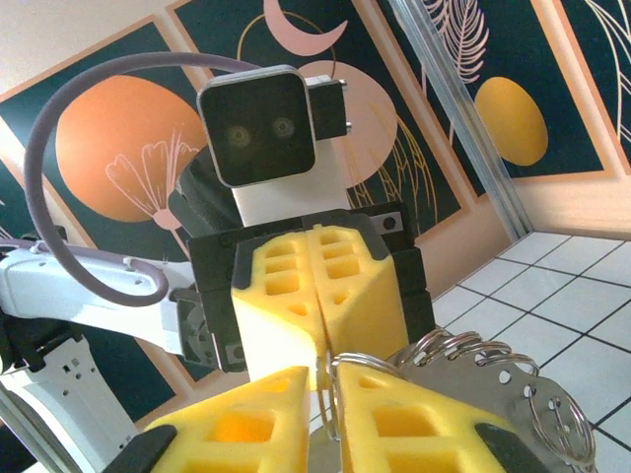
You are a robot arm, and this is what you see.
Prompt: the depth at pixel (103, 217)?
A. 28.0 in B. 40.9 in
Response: A

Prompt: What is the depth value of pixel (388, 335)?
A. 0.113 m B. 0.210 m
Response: A

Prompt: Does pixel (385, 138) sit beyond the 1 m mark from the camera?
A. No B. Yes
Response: A

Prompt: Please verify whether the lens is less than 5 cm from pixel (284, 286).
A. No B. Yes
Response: A

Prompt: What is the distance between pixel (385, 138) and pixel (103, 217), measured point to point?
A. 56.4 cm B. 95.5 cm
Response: A

